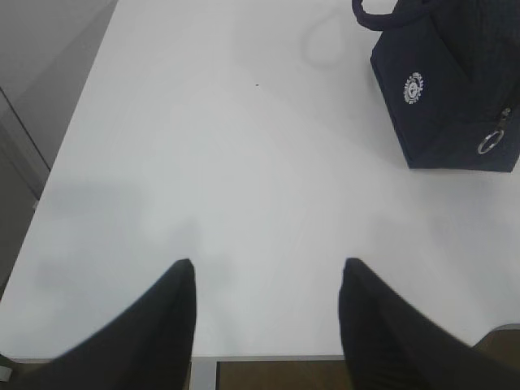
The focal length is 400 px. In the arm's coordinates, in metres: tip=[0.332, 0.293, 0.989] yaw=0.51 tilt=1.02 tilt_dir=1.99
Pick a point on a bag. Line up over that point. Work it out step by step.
Bag: pixel (447, 90)
Where the gripper would land: below the image
Gap right in the image: about 0.173 m
Gap up in the image: about 0.235 m
Image right, in the arm's axes = (cos(yaw), sin(yaw)) = (cos(0.51), sin(0.51)) = (0.873, 0.488)
Image up, in the arm's axes = (-sin(yaw), cos(yaw)) = (-0.488, 0.873)
Move = gap right * image right + gap up * image up = 0.173 * (0.873, 0.488) + 0.235 * (-0.488, 0.873) = (0.036, 0.290) m
Goal = tip + move = (0.332, 0.293) + (0.036, 0.290) = (0.368, 0.583) m
Distance to move = sqrt(0.036^2 + 0.290^2) = 0.292 m
Already lined up (within 0.02 m)? 0.292 >= 0.02, so no
